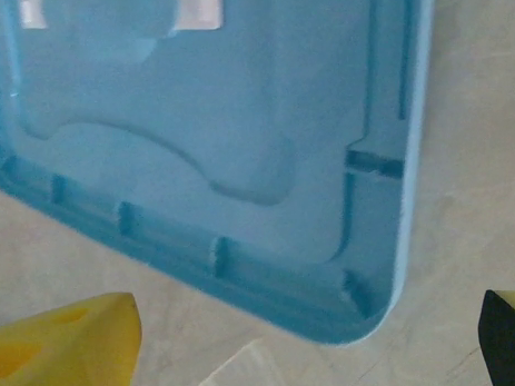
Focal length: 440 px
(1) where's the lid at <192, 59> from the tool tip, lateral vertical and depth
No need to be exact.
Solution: 5 cm left; 2 cm up; 11 cm forward
